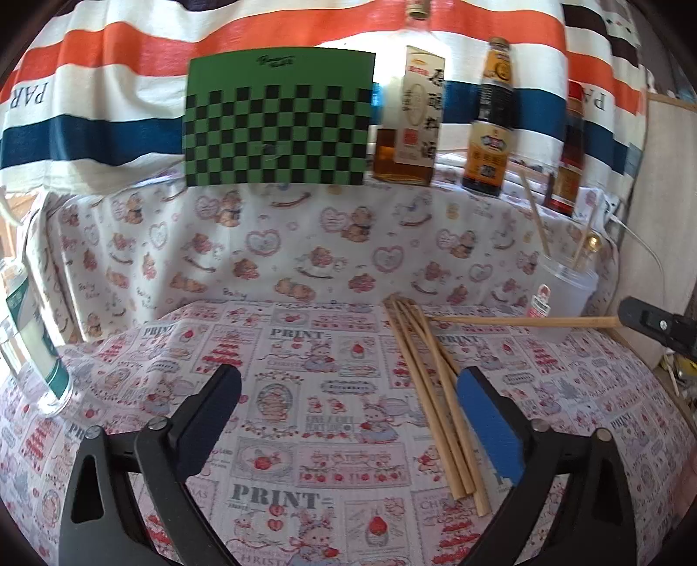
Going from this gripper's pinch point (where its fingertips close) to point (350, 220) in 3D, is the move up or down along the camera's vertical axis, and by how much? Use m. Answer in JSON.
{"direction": "up", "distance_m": 0.105}

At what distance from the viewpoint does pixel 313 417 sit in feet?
0.587

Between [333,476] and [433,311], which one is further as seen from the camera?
[433,311]

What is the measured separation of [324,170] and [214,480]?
254 millimetres

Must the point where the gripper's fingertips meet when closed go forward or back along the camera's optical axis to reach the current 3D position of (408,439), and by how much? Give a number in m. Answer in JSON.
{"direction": "forward", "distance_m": 0.036}

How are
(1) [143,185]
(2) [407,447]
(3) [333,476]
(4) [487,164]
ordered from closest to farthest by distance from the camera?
(3) [333,476]
(2) [407,447]
(1) [143,185]
(4) [487,164]

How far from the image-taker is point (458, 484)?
129mm

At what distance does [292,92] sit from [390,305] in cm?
25.4

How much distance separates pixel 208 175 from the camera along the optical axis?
8.15 inches

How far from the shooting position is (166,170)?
26.0 centimetres

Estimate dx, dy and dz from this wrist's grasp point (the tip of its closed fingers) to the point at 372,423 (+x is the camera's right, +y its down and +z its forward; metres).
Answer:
(0.019, 0.062, 0.047)

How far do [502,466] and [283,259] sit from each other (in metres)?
0.258

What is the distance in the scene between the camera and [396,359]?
9.54 inches

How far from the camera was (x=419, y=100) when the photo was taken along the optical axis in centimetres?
21.7

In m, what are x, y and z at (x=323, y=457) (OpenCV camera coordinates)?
(-0.015, 0.109, 0.151)

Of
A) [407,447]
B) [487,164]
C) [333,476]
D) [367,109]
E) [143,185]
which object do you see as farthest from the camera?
[487,164]

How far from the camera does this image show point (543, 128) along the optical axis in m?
0.224

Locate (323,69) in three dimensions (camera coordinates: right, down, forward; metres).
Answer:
(-0.020, -0.185, 0.166)

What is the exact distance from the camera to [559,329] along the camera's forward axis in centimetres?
26.5

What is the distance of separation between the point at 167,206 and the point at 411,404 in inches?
12.10

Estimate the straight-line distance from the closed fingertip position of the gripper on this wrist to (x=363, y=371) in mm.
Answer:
102

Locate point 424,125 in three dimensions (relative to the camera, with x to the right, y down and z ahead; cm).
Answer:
(8.1, -17.4, 23.4)

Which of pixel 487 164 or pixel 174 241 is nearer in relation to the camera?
pixel 174 241

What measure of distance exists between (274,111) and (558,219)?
15.18 inches

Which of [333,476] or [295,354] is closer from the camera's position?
[333,476]

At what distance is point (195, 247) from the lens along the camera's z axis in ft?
0.835

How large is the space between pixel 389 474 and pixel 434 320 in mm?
198
